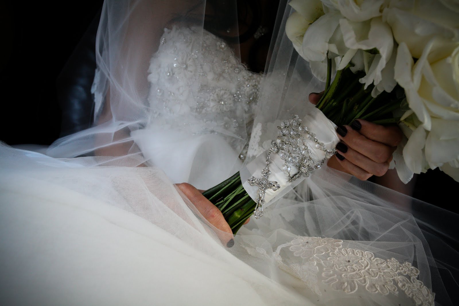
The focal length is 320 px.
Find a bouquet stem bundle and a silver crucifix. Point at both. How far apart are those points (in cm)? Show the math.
Bouquet stem bundle: at (337, 110), depth ≈ 35.5 cm
Silver crucifix: at (262, 190), depth ≈ 36.1 cm
Gap across the image ≈ 12.2 cm
Depth gap = 36.1 - 35.5 = 0.6 cm
Distance = √(gap across the image² + depth gap²) = √(12.2² + 0.6²) = 12.2 cm
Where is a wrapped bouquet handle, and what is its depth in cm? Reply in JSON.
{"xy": [276, 168], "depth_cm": 36.1}
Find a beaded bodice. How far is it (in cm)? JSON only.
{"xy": [200, 84], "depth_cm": 49.4}
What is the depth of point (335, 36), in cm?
29.2
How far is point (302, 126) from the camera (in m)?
0.35
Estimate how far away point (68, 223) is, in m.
0.31
